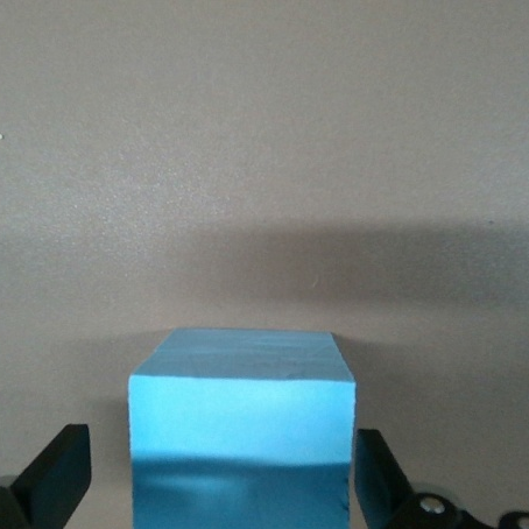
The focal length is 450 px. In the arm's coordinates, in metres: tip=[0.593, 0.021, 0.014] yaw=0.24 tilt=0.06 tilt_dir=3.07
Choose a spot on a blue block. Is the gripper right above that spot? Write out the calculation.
Blue block: at (242, 402)
Spot straight below the gripper: (223, 455)
Gap right in the picture: about 0.012 m
Gap up in the picture: about 0.036 m
Picture right, in the arm's axes = (cos(yaw), sin(yaw)) = (cos(0.24), sin(0.24)) = (0.971, 0.238)
Picture up, in the arm's axes = (-sin(yaw), cos(yaw)) = (-0.238, 0.971)
Move = gap right * picture right + gap up * picture up = 0.012 * (0.971, 0.238) + 0.036 * (-0.238, 0.971) = (0.003, 0.038) m
Goal = tip + move = (0.593, 0.021) + (0.003, 0.038) = (0.596, 0.059) m
Length of the move = sqrt(0.003^2 + 0.038^2) = 0.038 m
Lined up (within 0.02 m)? 0.038 >= 0.02, so no
